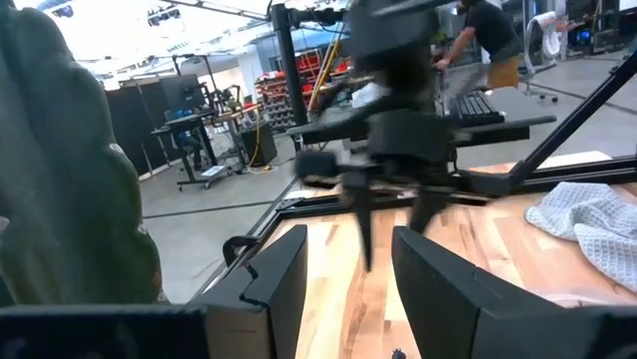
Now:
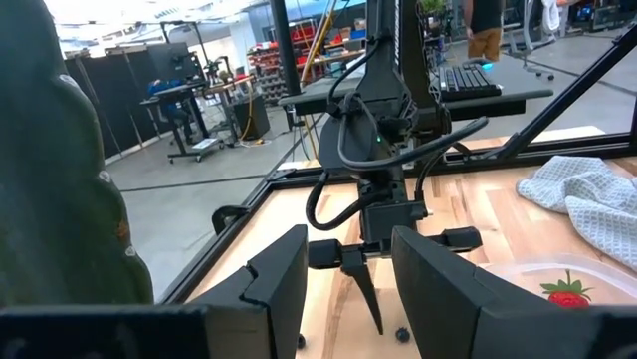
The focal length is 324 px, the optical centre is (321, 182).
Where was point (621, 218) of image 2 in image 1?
[632, 247]
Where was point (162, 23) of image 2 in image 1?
[174, 56]
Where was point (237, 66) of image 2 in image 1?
[245, 95]
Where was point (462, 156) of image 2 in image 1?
[469, 183]
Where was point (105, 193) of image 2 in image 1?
[142, 246]
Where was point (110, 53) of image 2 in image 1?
[124, 85]
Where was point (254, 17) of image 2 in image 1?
[261, 48]
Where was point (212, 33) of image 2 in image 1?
[221, 64]
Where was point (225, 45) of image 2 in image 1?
[233, 75]
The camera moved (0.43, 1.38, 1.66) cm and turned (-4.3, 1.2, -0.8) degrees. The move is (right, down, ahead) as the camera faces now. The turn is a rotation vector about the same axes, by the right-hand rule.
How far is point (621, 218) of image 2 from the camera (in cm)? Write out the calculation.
In image 1: (632, 247)
Lens distortion: small
Without the rotation = (632, 247) rotated by (4.3, -1.2, 0.8) degrees = (615, 225)
Parallax in y = 225 - 218 = 7 px, too small to triangulate
Depth by eye ≈ 53.2 cm
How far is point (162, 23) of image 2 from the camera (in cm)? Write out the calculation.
In image 1: (174, 56)
Lens distortion: small
Without the rotation = (174, 56) rotated by (4.3, -1.2, 0.8) degrees = (163, 23)
Parallax in x = 163 - 162 = 1 px, too small to triangulate
Depth by eye ≈ 499.8 cm
